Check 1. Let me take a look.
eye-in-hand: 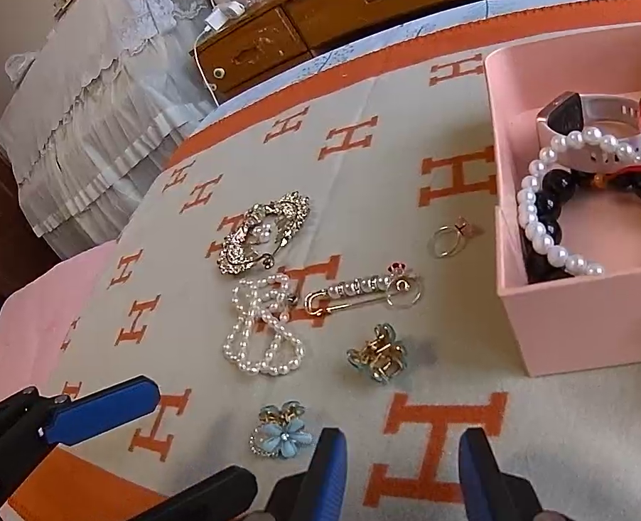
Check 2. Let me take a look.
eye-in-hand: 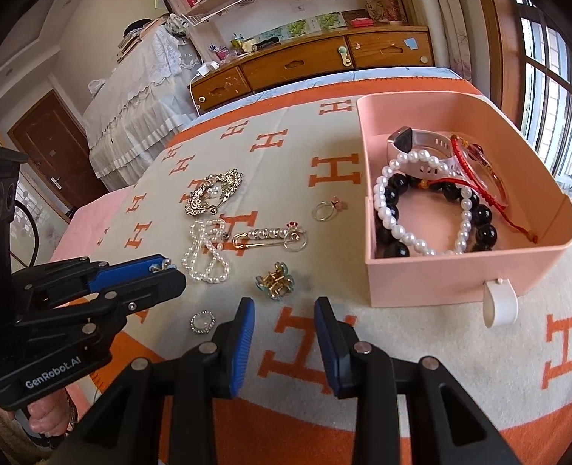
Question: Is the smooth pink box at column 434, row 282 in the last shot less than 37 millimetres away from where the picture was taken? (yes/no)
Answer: No

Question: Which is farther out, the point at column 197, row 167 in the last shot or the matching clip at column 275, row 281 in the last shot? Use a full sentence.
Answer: Between the point at column 197, row 167 in the last shot and the matching clip at column 275, row 281 in the last shot, the more distant from the lens is the point at column 197, row 167 in the last shot.

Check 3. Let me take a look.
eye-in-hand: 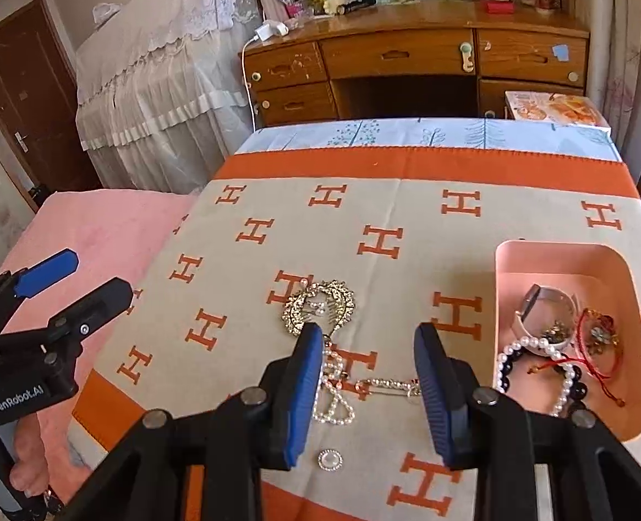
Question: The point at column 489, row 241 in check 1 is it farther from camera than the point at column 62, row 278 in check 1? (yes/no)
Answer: No

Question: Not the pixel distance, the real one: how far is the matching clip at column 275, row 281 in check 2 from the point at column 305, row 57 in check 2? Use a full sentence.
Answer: The actual distance between the matching clip at column 275, row 281 in check 2 and the point at column 305, row 57 in check 2 is close to 992 millimetres.

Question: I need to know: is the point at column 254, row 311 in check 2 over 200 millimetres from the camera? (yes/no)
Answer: No

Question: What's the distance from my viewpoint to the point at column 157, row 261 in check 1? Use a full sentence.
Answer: The estimated depth of the point at column 157, row 261 in check 1 from the camera is 383 millimetres.

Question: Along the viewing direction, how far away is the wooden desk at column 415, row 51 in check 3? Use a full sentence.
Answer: The camera is separated from the wooden desk at column 415, row 51 in check 3 by 832 millimetres.

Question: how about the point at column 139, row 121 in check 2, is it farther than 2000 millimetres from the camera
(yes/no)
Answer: No

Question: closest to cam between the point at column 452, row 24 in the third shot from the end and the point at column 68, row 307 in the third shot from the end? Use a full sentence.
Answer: When the point at column 452, row 24 in the third shot from the end and the point at column 68, row 307 in the third shot from the end are compared by distance to the camera, the closer is the point at column 452, row 24 in the third shot from the end.

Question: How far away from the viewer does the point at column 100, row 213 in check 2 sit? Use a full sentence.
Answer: The depth of the point at column 100, row 213 in check 2 is 875 millimetres.

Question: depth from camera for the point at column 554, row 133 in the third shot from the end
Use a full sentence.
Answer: The point at column 554, row 133 in the third shot from the end has a depth from the camera of 163 millimetres.

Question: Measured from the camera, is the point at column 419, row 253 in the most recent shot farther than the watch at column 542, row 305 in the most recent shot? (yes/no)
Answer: Yes

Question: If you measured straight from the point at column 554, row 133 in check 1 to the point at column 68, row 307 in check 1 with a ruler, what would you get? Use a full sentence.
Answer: Measured in 3D, the distance from the point at column 554, row 133 in check 1 to the point at column 68, row 307 in check 1 is 1046 millimetres.

